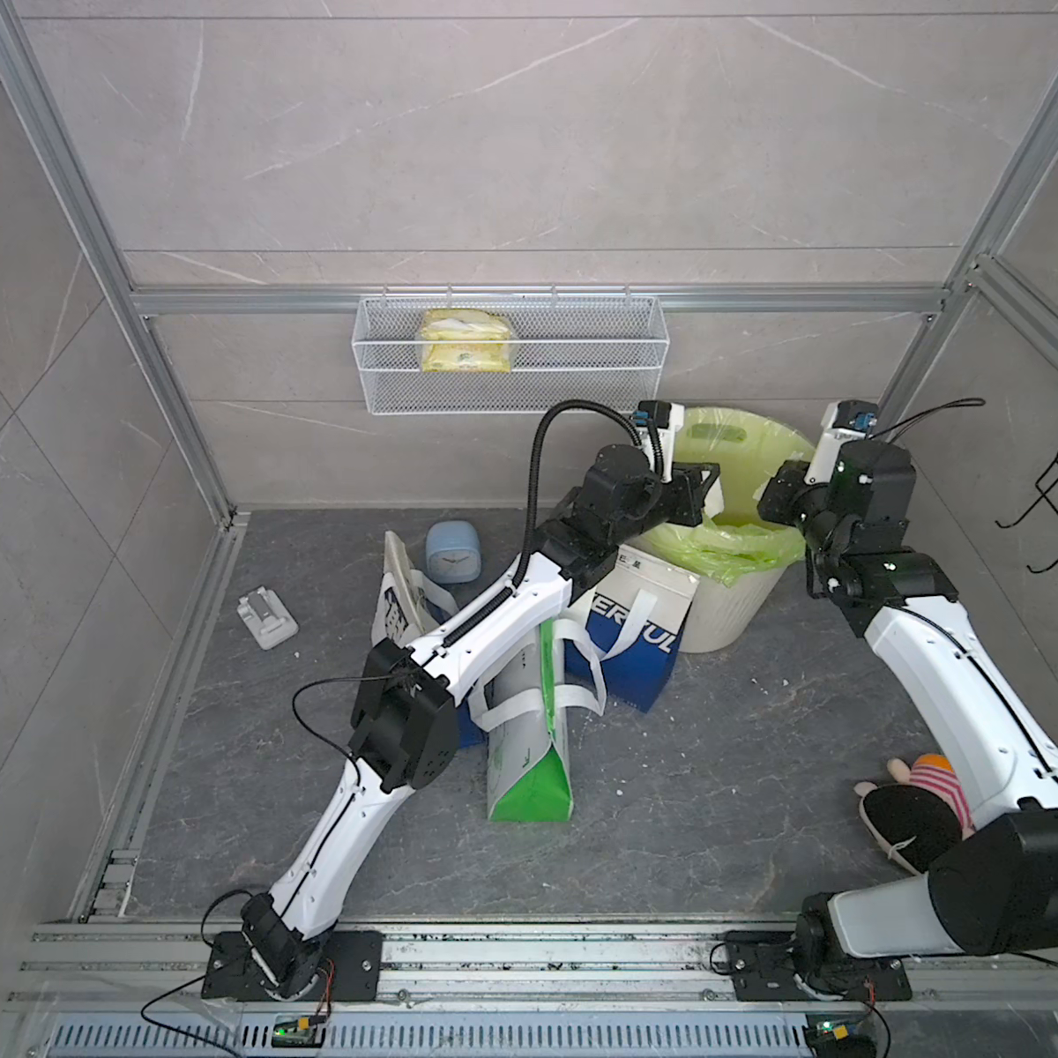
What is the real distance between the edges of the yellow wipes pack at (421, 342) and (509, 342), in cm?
12.1
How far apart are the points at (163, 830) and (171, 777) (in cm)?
7.3
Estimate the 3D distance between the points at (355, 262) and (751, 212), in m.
0.543
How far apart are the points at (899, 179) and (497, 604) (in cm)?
77.8
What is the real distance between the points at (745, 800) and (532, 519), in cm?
52.3
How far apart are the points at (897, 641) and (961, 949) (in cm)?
22.1
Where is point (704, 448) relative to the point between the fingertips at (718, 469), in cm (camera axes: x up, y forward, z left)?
5.5, 16.2, -3.5
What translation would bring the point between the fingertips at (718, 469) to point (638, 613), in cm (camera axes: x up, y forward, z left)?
-18.3, 2.3, 9.6
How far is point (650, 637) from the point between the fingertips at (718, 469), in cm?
23.4
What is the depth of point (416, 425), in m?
1.117
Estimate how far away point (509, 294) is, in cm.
90.9
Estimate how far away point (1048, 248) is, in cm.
79.9
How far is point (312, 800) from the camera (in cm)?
88.1
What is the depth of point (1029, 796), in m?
0.422
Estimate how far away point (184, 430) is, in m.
1.091
